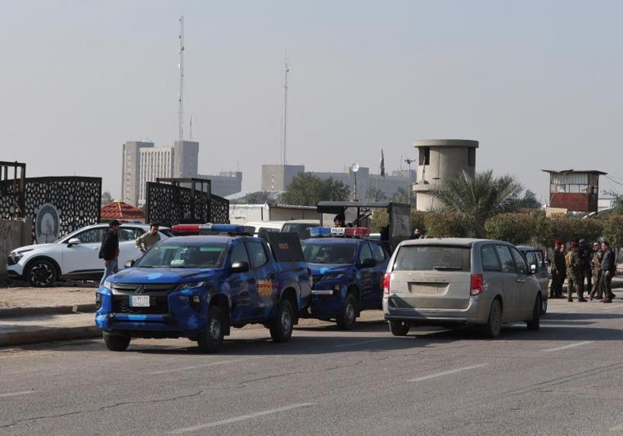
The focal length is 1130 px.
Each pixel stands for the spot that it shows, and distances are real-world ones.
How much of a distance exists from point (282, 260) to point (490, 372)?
5.86 m

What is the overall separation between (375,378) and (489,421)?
3.48 metres

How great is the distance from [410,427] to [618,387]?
3990 millimetres

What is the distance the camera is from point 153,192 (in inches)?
1422

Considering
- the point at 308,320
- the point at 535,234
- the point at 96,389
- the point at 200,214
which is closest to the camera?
the point at 96,389

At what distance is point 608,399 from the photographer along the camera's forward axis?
11.8 m

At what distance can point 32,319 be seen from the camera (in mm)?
20891

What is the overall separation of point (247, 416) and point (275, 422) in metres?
0.44

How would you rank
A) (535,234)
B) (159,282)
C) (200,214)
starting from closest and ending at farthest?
1. (159,282)
2. (200,214)
3. (535,234)

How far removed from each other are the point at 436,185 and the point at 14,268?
46.9 metres

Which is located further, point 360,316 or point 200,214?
point 200,214

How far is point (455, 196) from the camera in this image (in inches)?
2163

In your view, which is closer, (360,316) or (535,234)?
(360,316)

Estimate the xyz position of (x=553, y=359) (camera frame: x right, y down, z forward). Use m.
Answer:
(3.41, 2.00, 15.98)

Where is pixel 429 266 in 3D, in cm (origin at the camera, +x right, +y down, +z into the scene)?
(204, 84, 1953)

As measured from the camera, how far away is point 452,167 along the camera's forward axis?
2990 inches

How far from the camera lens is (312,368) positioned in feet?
47.9

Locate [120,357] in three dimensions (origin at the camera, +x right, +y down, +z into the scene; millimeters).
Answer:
(-2700, 1974, 15969)

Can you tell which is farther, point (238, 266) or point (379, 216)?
point (379, 216)

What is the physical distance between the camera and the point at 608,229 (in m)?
67.9

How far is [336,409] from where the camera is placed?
10883 millimetres

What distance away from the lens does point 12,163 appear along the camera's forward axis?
32281 millimetres

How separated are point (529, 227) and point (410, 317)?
42458 millimetres
